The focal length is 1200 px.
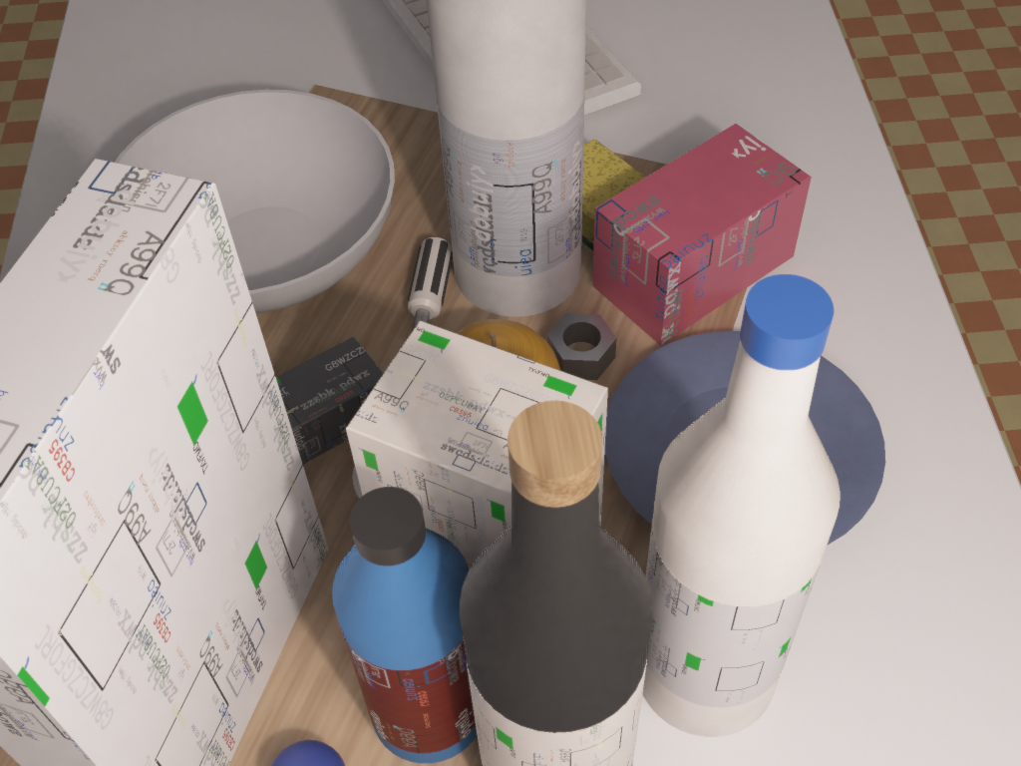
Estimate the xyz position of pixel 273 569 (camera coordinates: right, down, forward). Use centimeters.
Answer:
(-12.3, 9.7, 62.3)

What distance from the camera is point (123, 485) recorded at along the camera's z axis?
0.45m

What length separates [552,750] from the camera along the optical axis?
0.49m

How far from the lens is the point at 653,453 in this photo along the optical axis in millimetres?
726

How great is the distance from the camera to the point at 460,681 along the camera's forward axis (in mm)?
564

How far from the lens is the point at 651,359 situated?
760 mm

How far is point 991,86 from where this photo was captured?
1.91 meters

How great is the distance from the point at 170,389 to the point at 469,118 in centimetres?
27.8

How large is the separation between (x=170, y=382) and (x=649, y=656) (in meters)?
0.28

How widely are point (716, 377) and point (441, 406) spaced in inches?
10.77

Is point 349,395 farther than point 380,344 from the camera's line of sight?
No

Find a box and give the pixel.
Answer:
[698, 231]

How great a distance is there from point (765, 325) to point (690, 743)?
303mm

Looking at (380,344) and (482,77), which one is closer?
(482,77)

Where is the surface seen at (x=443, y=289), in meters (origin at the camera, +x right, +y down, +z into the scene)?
(-0.045, -0.063, 0.804)

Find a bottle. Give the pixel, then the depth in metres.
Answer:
(406, 627), 0.508 metres

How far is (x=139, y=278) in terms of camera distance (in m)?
0.44

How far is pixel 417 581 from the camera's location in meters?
0.50

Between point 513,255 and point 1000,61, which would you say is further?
point 1000,61
